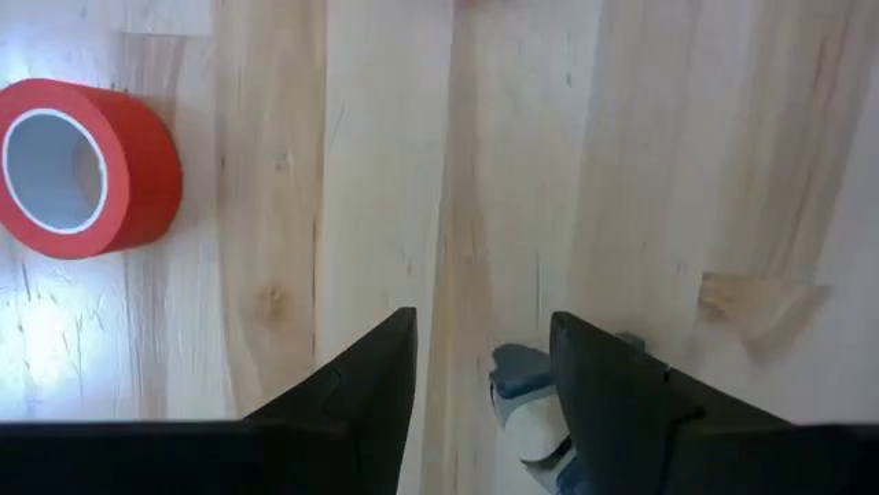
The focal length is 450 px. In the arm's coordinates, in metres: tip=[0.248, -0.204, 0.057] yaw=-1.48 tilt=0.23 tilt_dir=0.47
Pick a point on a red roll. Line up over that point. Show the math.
Red roll: at (83, 165)
Going straight down, the gripper lands at: (484, 284)
Error right in the image ≈ -0.161 m
Error up in the image ≈ 0.045 m
Image right, in the arm's axes = (cos(yaw), sin(yaw)) = (cos(-1.48), sin(-1.48)) = (0.091, -0.996)
Image up, in the arm's axes = (-sin(yaw), cos(yaw)) = (0.996, 0.091)
Move = error right × image right + error up × image up = -0.161 × (0.091, -0.996) + 0.045 × (0.996, 0.091) = (0.030, 0.164) m
Goal = tip + move = (0.248, -0.204) + (0.030, 0.164) = (0.278, -0.040) m
Distance to move = √(0.030² + 0.164²) = 0.167 m
Already lined up (within 0.02 m)? 0.167 ≥ 0.02, so no
